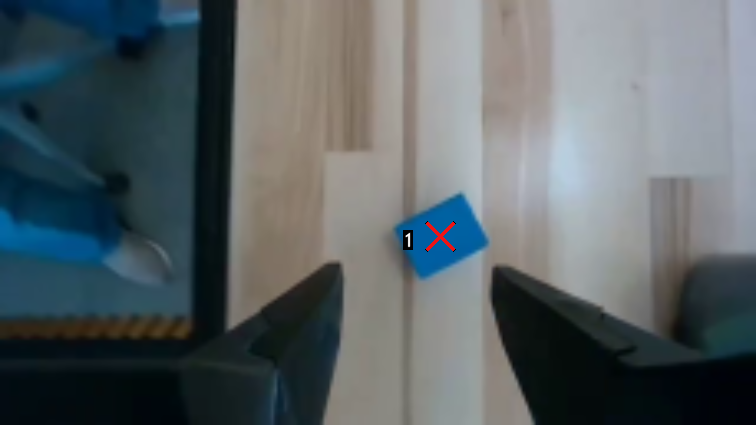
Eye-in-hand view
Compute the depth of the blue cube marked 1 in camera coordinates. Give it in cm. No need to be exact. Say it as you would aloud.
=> Nineteen centimetres.
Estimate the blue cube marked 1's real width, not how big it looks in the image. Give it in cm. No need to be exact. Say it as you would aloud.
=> Four centimetres.
